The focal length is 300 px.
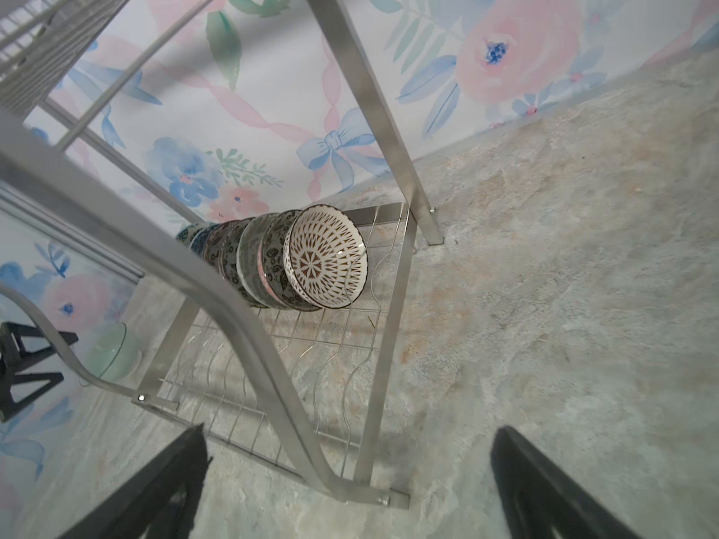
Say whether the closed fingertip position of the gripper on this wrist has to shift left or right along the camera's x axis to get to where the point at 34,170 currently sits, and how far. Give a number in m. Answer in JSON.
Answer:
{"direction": "left", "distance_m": 0.078}

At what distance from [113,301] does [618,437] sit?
1009mm

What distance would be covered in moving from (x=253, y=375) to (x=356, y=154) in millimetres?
454

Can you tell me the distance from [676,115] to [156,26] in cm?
63.0

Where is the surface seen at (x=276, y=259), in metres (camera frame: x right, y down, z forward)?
(-0.091, -0.010, 0.324)

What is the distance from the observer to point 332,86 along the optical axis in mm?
443

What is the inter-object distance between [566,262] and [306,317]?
317 millimetres

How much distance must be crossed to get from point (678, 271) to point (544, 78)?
0.967 ft

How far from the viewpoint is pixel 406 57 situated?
0.412m

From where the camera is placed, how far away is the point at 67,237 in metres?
0.701

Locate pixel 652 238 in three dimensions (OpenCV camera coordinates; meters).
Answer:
(0.266, -0.026, 0.283)

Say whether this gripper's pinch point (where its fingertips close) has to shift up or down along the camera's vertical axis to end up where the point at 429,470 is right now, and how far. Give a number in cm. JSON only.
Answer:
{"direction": "down", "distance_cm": 11.6}

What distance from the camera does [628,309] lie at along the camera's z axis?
0.866ft

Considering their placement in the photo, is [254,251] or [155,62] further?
[155,62]

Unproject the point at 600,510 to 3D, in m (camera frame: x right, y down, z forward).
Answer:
(0.048, 0.045, 0.062)

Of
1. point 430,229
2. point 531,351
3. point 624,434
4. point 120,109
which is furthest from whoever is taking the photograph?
point 120,109

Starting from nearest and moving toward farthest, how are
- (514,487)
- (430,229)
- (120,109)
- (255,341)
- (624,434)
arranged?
(514,487) < (255,341) < (624,434) < (430,229) < (120,109)

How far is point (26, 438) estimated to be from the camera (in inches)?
23.00

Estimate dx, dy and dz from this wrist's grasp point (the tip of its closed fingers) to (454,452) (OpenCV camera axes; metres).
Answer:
(0.087, 0.100, 0.174)

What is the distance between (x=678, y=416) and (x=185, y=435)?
30.9cm

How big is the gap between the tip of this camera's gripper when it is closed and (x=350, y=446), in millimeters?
249

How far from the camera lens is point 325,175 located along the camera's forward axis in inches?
22.03

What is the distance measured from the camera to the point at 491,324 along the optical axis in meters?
0.309

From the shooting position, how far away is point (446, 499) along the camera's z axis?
0.254 m

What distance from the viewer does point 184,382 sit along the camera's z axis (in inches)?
19.02

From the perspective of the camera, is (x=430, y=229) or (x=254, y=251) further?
(x=430, y=229)

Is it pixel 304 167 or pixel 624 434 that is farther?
pixel 304 167
